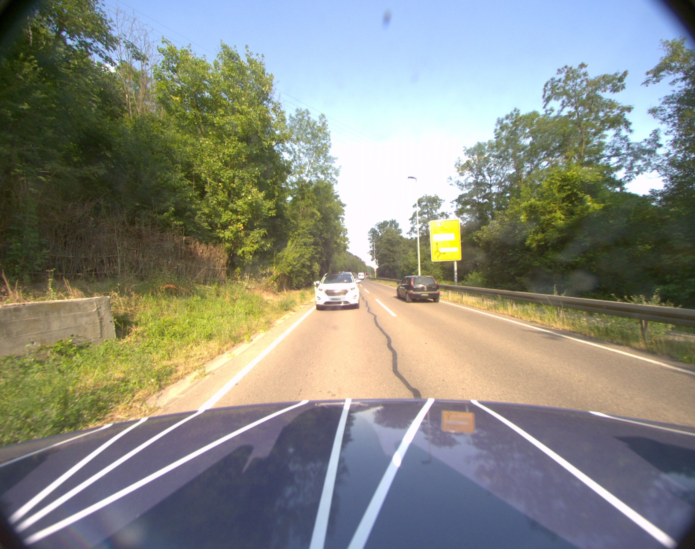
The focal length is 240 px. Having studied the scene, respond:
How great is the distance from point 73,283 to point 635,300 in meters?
18.1

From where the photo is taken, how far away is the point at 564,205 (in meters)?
10.5

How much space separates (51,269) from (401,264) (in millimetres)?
44946

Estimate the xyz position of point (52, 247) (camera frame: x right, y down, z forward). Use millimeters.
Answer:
(-6346, -647, 5229)

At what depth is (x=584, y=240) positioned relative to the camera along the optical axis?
9720 millimetres

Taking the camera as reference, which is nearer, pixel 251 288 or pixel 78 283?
pixel 78 283

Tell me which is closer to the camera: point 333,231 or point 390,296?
point 390,296

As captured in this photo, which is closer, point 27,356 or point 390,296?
point 27,356

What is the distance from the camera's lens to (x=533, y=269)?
12561 mm

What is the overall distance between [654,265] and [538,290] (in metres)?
4.64

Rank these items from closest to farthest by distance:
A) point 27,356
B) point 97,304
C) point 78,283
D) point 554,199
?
point 27,356
point 97,304
point 78,283
point 554,199

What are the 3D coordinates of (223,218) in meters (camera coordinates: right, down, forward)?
(-6.49, -3.01, 12.60)

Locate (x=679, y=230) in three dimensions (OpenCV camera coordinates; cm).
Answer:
(1130, -159, 833)

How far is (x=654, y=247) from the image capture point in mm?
9066

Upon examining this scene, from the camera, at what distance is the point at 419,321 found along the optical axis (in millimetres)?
8439

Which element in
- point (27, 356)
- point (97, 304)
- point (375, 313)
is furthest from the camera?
point (375, 313)

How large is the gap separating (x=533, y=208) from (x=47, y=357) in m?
14.8

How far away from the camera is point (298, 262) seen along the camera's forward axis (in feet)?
63.3

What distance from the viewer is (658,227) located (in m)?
8.99

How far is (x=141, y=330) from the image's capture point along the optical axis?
5.19 meters

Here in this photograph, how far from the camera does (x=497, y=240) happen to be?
592 inches

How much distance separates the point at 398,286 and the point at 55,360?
2775 cm

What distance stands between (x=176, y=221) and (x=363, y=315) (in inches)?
335
